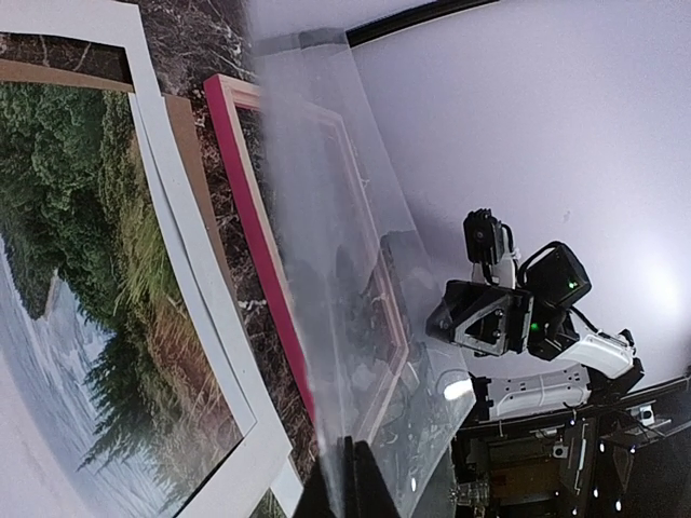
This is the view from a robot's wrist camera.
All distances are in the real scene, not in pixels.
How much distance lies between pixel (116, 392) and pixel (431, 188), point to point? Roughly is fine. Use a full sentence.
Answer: The distance of pixel (116, 392) from pixel (431, 188) is about 72 centimeters.
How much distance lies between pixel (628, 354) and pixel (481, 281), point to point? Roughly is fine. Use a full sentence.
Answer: The distance of pixel (628, 354) from pixel (481, 281) is about 37 centimeters.
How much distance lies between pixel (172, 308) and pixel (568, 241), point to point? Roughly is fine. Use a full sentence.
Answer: The distance of pixel (172, 308) from pixel (568, 241) is about 77 centimeters.
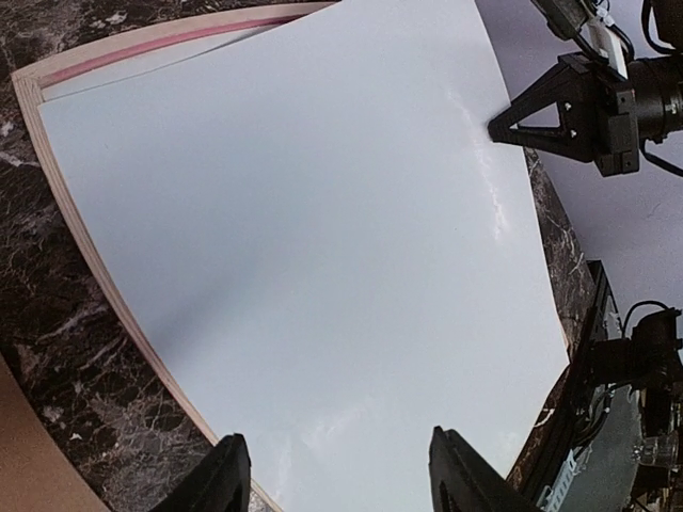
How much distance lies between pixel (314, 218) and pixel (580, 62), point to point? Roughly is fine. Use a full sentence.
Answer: The distance of pixel (314, 218) from pixel (580, 62) is about 22 centimeters.
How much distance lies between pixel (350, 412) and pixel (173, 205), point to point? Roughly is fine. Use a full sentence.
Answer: The distance of pixel (350, 412) from pixel (173, 205) is about 16 centimeters.
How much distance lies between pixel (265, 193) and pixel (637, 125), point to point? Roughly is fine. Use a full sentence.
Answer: The distance of pixel (265, 193) from pixel (637, 125) is about 24 centimeters.
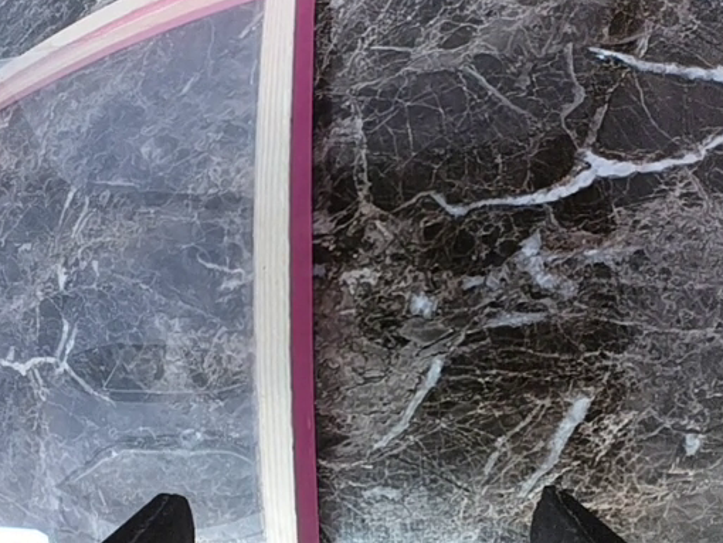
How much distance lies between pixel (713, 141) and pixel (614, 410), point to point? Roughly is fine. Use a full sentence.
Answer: The distance of pixel (713, 141) from pixel (614, 410) is about 10 centimeters.
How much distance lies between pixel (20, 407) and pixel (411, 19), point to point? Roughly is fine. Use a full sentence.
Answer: The distance of pixel (20, 407) from pixel (411, 19) is about 30 centimeters.
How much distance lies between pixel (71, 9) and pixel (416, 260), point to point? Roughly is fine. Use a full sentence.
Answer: The distance of pixel (71, 9) from pixel (416, 260) is about 29 centimeters.
